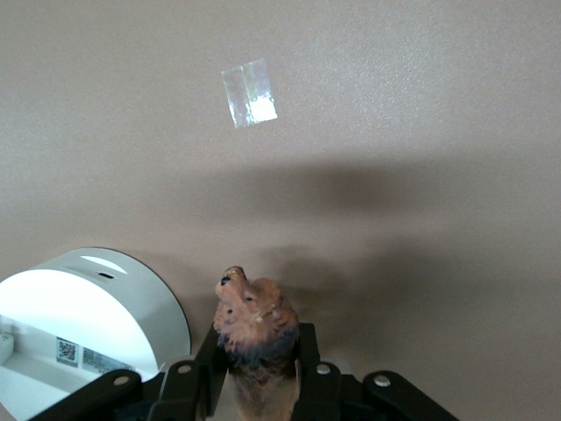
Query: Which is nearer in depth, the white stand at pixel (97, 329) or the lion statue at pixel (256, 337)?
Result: the lion statue
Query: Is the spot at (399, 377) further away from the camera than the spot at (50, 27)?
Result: nope
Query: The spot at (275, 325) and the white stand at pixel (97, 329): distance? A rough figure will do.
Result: 10 centimeters
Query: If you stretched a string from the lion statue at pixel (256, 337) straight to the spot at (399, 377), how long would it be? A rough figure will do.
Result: 5 centimeters
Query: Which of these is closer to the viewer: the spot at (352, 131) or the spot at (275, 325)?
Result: the spot at (275, 325)
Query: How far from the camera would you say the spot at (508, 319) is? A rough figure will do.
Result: 17 centimeters
